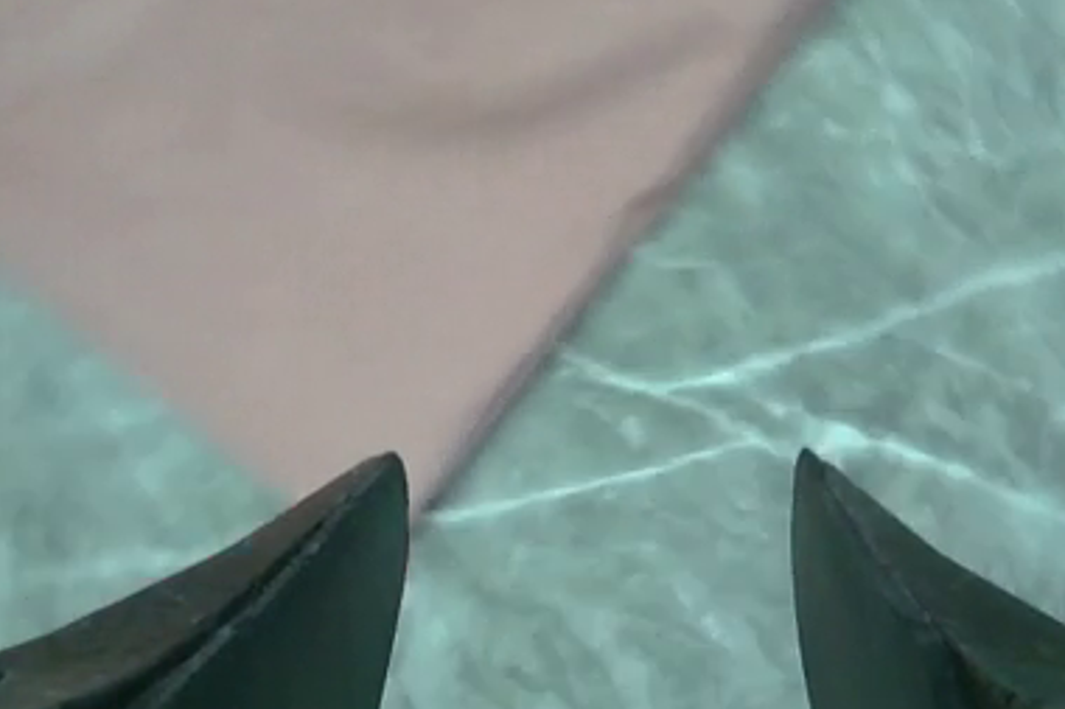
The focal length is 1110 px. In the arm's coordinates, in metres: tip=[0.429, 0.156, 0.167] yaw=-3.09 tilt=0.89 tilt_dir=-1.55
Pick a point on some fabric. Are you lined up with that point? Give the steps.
Fabric: at (304, 23)
Where the gripper would land, going straight down: (602, 422)
Gap right in the picture ≈ -0.082 m
Gap up in the picture ≈ 0.108 m
Picture right, in the arm's axes = (cos(yaw), sin(yaw)) = (cos(-3.09), sin(-3.09)) = (-0.999, -0.052)
Picture up, in the arm's axes = (-sin(yaw), cos(yaw)) = (0.052, -0.999)
Move = gap right · picture right + gap up · picture up = -0.082 · (-0.999, -0.052) + 0.108 · (0.052, -0.999) = (0.088, -0.104) m
Target = tip + move = (0.429, 0.156) + (0.088, -0.104) = (0.517, 0.052) m
Length of the move = √(0.088² + (-0.104)²) = 0.136 m
Lined up (within 0.02 m)? 0.136 ≥ 0.02, so no
